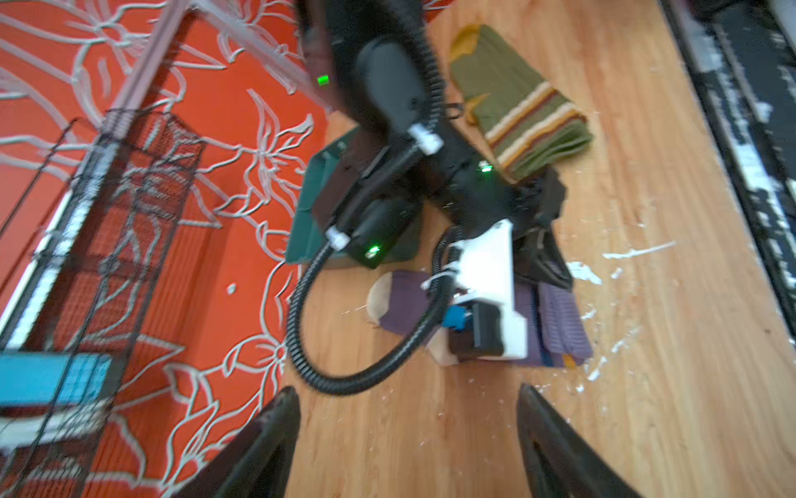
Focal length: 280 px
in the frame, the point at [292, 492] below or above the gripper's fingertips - Below
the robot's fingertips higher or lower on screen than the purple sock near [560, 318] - Lower
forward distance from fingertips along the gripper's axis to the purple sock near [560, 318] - 133 mm
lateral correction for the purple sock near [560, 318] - Right
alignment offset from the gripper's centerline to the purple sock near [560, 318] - 144 mm right and 85 mm down
